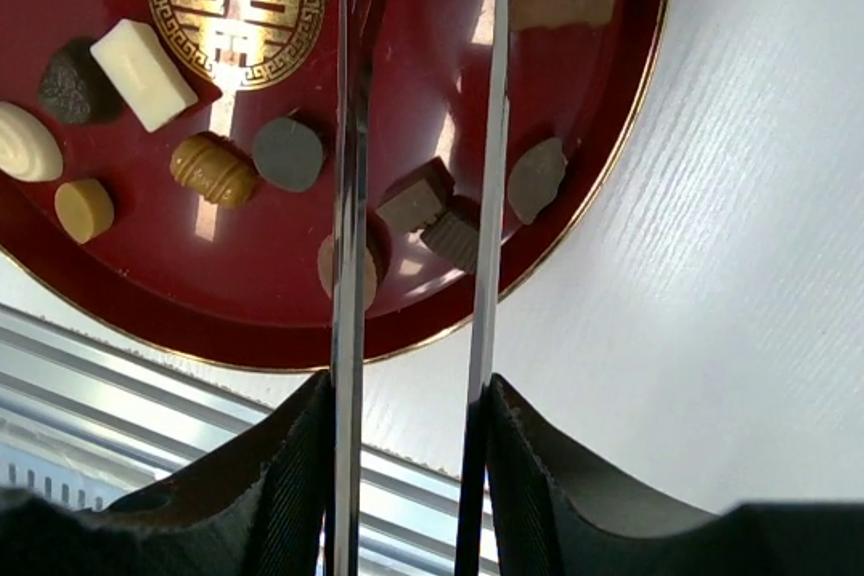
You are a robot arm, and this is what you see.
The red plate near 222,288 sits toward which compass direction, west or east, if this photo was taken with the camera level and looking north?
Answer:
west
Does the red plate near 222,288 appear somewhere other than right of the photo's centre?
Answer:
yes
